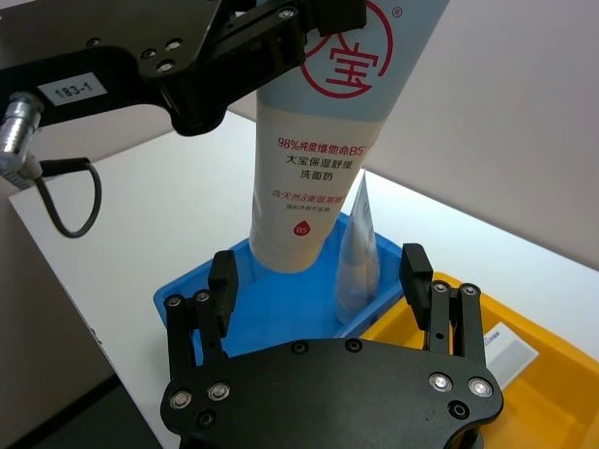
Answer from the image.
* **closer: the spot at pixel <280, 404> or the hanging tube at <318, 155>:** The spot at pixel <280, 404>
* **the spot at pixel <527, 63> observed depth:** 16.5 inches
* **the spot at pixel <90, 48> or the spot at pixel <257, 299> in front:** The spot at pixel <90, 48>
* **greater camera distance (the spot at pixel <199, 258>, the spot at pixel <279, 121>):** The spot at pixel <199, 258>
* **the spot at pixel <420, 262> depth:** 6.6 inches
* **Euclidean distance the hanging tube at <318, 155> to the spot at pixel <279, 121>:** 0.9 inches
